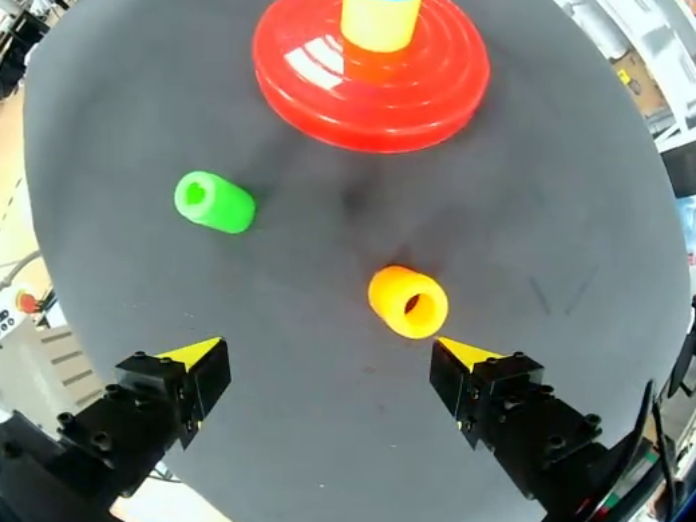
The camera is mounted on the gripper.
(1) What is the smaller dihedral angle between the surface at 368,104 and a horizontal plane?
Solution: 4°
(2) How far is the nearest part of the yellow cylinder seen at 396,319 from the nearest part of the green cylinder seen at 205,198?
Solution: 74 millimeters
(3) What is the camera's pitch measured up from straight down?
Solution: 2°
